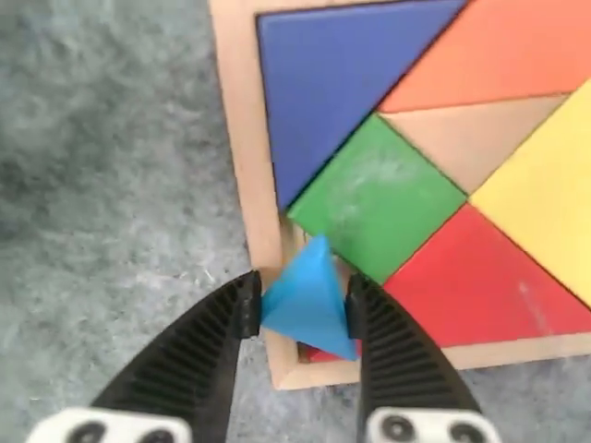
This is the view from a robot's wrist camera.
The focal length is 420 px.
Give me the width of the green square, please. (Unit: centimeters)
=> 3.7 cm
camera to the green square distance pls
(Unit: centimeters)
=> 11.8 cm
